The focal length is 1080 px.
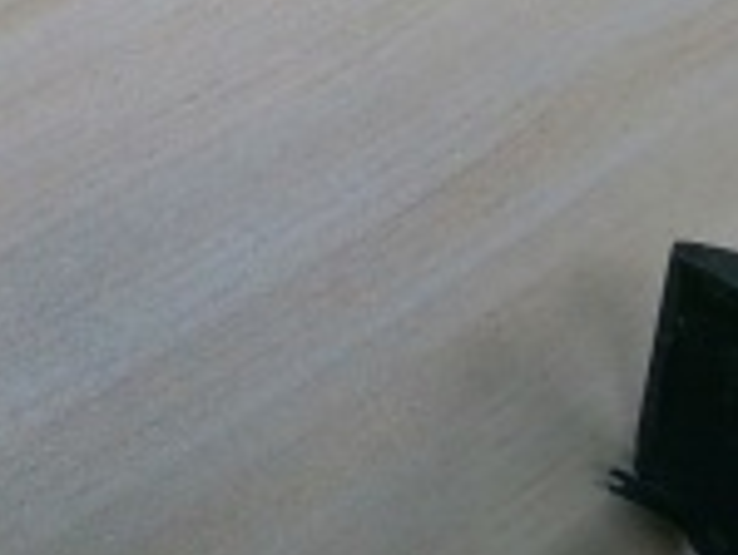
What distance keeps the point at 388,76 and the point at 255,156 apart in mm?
20

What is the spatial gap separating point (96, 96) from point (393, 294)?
0.133ft

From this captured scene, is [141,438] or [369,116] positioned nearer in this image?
[141,438]

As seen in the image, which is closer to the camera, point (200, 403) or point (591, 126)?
point (200, 403)

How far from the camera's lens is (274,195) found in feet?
0.392

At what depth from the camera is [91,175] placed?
0.116 meters

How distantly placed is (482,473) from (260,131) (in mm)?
44

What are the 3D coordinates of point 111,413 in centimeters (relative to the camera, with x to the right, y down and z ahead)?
(-2.6, 1.4, 10.5)

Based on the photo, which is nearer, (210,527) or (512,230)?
(210,527)

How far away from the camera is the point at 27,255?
11.1 centimetres

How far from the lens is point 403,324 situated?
116 millimetres

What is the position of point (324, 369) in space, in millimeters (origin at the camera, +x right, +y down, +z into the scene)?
(-5, 9, 112)

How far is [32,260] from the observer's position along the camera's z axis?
0.110 m

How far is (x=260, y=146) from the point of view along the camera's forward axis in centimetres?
12.2

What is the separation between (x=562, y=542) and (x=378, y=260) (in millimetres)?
33

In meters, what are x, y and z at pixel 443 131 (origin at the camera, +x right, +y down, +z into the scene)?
(0.008, -0.017, 0.127)

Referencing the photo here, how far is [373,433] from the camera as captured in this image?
0.362 ft

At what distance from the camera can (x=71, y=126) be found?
0.118 meters

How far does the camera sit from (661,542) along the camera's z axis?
112 millimetres

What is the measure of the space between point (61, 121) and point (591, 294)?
0.061m

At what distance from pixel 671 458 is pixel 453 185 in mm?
38
